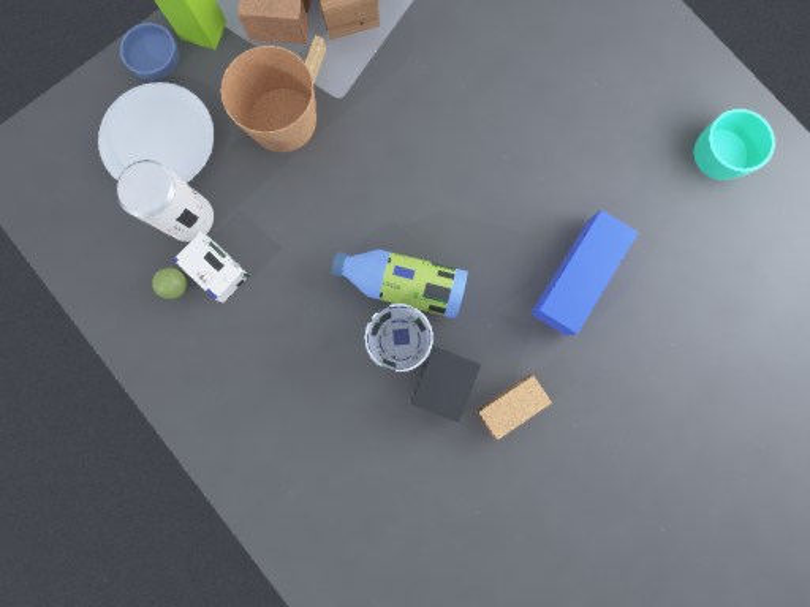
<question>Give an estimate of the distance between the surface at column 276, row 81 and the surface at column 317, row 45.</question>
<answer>73 mm</answer>
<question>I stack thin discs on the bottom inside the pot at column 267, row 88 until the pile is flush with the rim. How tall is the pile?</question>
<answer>77 mm</answer>
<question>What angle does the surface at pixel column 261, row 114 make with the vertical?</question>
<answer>90 degrees</answer>
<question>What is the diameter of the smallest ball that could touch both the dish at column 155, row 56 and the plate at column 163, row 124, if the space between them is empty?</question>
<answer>10 mm</answer>
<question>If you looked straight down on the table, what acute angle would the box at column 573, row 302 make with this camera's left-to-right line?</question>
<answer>57 degrees</answer>
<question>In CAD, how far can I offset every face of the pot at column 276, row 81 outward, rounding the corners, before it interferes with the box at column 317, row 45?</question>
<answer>13 mm</answer>
